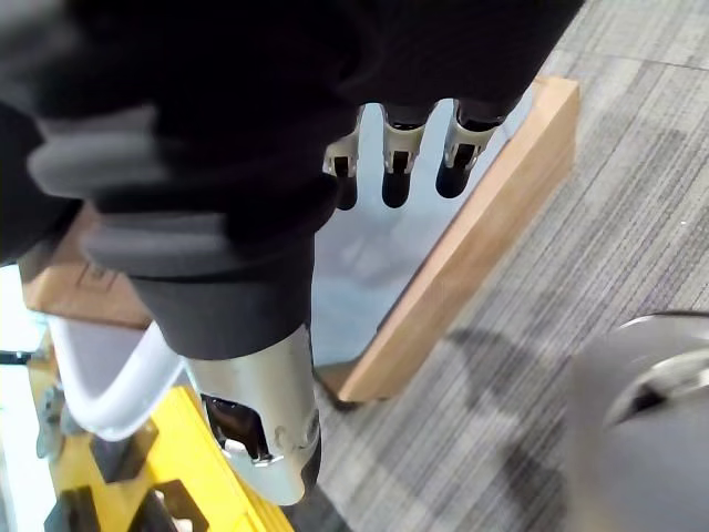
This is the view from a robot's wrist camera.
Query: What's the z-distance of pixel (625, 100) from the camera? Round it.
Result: The depth is 23in.
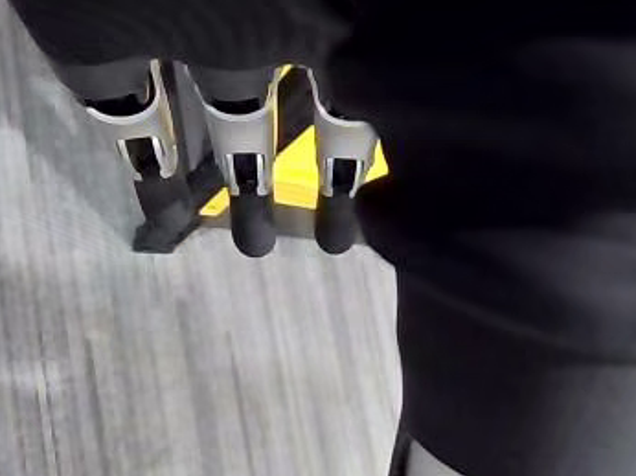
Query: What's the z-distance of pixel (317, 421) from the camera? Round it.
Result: The depth is 29in.
